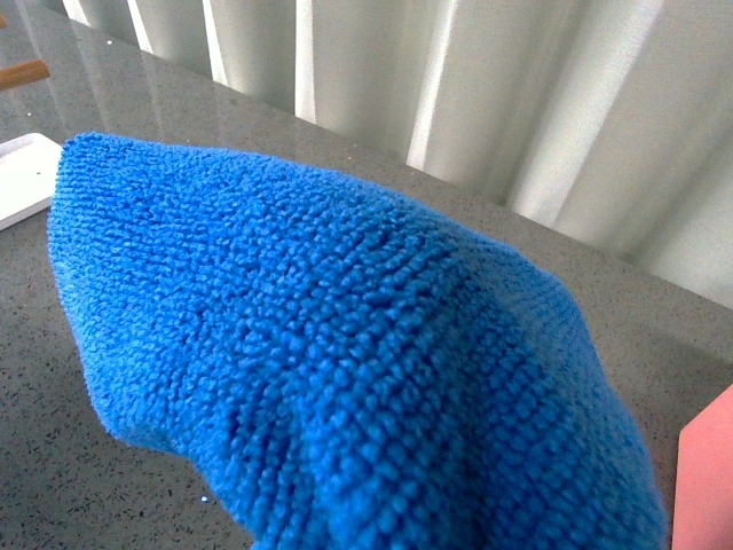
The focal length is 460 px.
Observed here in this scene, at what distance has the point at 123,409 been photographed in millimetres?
79

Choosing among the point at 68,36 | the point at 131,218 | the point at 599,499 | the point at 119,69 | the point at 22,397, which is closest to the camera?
the point at 599,499

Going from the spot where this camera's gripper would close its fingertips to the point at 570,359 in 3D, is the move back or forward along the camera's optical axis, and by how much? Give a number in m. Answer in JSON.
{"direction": "back", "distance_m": 0.020}

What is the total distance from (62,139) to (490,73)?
47.8 cm

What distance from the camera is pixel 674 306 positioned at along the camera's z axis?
431mm

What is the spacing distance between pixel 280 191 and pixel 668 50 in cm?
39.5

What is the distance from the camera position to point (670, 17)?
329 millimetres

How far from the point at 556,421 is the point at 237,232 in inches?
2.31

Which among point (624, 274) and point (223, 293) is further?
point (624, 274)

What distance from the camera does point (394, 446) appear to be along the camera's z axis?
0.06 metres

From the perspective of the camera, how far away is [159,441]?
0.255 ft

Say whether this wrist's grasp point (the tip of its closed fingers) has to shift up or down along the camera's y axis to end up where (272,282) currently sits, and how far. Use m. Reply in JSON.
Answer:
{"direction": "up", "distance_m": 0.022}

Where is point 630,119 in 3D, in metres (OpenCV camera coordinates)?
(0.228, -0.139, 0.391)

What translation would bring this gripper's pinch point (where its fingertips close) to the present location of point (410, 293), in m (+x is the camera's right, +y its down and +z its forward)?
(-0.001, -0.021, -0.032)

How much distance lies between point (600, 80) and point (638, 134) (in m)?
0.06

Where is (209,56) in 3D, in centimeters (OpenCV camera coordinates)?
(-22.8, -32.4, 65.4)

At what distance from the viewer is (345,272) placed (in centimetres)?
6.9

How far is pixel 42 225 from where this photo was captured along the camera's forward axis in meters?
0.42

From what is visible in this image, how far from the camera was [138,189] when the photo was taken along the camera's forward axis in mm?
92

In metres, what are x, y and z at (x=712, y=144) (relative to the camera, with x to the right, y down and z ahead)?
(0.311, -0.122, 0.405)

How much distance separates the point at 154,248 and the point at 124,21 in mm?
807

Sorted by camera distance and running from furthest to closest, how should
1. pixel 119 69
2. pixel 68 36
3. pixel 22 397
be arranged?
pixel 68 36
pixel 119 69
pixel 22 397

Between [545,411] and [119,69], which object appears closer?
[545,411]

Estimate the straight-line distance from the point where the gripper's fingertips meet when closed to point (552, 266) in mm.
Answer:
393

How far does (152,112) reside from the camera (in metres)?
0.58

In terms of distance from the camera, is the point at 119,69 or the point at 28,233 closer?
the point at 28,233

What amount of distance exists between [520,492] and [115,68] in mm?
778
